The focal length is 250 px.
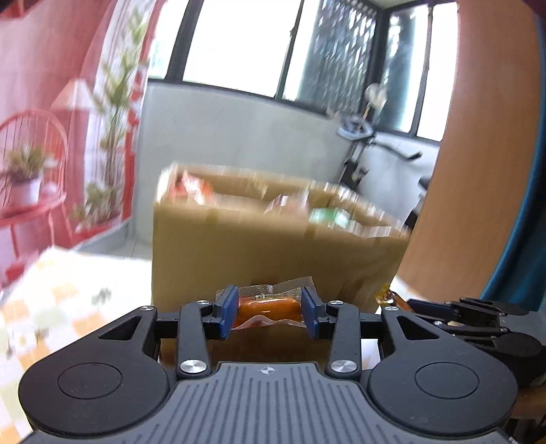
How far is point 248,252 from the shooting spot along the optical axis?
219 millimetres

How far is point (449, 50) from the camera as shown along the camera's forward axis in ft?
3.285

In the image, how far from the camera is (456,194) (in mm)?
541

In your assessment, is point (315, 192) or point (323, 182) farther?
point (323, 182)

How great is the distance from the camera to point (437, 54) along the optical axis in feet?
3.601

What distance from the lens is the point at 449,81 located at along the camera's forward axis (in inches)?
41.84

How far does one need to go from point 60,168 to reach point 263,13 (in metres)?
1.619

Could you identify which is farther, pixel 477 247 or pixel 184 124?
pixel 184 124

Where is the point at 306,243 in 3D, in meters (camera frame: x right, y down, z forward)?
(0.035, 0.012, 0.230)

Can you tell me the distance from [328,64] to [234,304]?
81.66 inches

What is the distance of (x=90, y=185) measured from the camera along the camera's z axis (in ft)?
3.028

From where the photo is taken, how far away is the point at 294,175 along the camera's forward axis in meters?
1.760

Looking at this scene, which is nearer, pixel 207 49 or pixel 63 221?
pixel 63 221

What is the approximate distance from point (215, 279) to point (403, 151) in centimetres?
150.5

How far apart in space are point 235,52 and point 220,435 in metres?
1.866

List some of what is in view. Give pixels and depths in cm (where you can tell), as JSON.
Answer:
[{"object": "clear wrapper", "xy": [268, 307]}, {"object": "cardboard box", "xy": [273, 253], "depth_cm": 22.6}, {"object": "red plant stand", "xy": [34, 209]}]

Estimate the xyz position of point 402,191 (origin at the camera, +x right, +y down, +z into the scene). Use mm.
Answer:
(795, -228, 1349)

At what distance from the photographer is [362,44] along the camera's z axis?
162.0 centimetres
